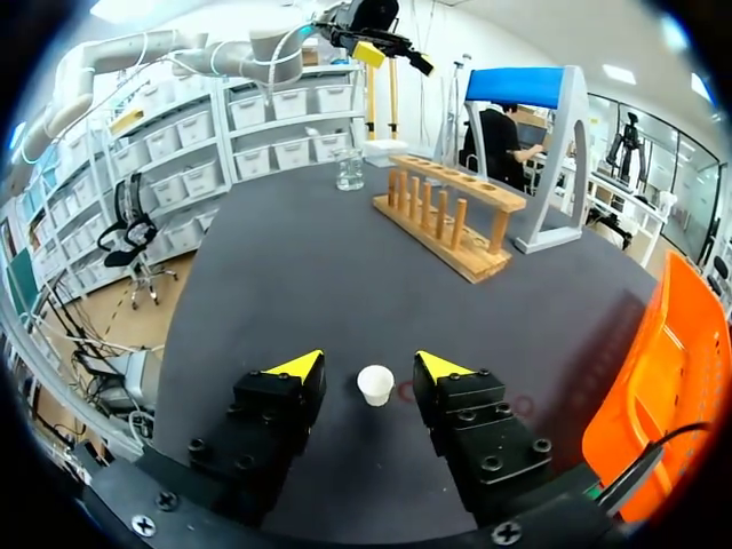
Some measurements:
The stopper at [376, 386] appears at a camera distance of 128 millimeters.
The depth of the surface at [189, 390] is 140 millimeters.
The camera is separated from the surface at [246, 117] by 1381 millimeters.
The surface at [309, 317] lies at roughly 210 millimeters from the camera.
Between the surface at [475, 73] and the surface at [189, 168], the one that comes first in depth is the surface at [475, 73].
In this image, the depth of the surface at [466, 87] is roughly 334 millimeters.
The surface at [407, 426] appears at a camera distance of 128 millimeters.
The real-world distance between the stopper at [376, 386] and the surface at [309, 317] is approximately 104 millimeters.
